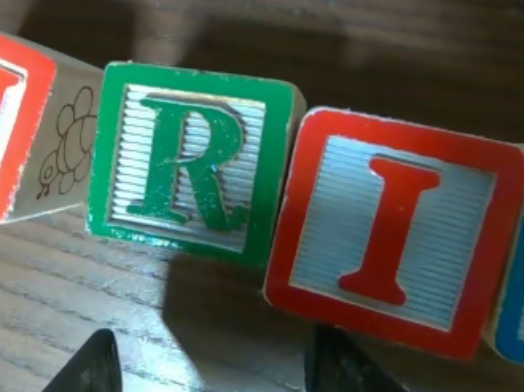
Let's figure out how wide the block at (406, 190) is. Answer: approx. 3.0 cm
Quick one: depth of the block at (406, 190)? Answer: approx. 7.1 cm
